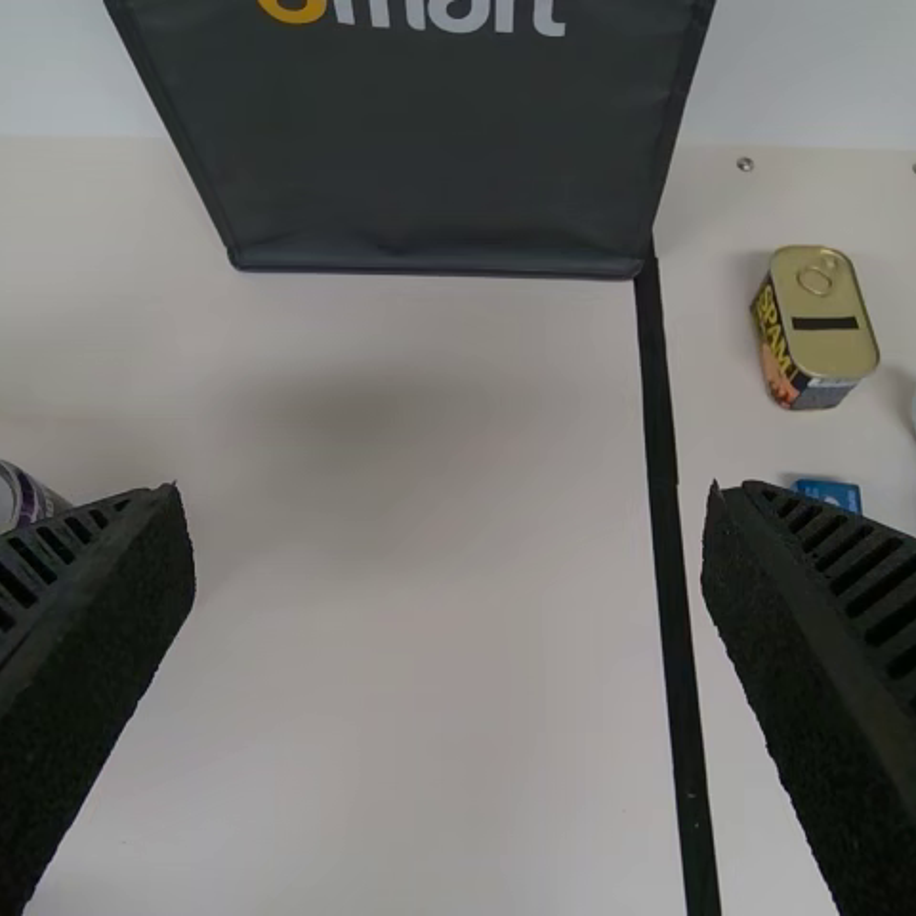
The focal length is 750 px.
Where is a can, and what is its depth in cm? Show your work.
Position in the image: (811, 319)
Edges: (788, 246), (834, 406)
Apparent size = √((834 − 788)² + (406 − 246)²) = 166 px
Real size ≈ 11.1 cm
Depth = focal length × real size / apparent size = 750 × 11.1 / 166 = 50.2 cm
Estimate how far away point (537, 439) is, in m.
0.481
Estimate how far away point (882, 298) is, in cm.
53.4
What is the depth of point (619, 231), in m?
0.500
